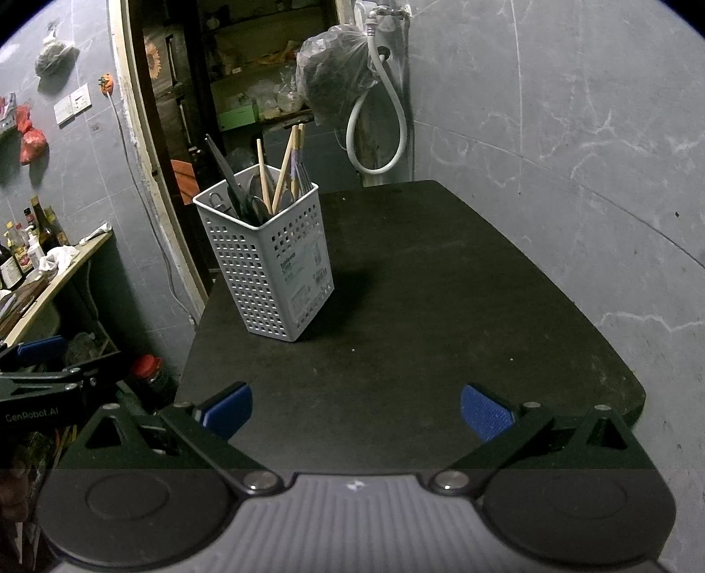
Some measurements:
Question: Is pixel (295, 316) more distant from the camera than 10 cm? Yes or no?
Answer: yes

